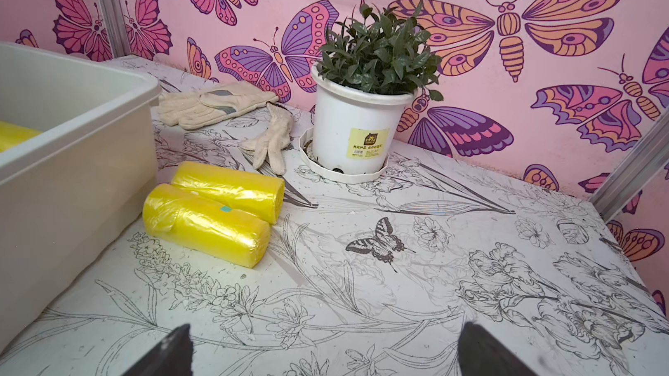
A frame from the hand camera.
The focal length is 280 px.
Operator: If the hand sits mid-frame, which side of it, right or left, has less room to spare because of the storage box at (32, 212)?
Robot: Left
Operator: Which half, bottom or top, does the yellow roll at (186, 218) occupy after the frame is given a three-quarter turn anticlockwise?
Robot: Top
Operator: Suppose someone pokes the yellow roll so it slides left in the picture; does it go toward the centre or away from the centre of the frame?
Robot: Away from the centre
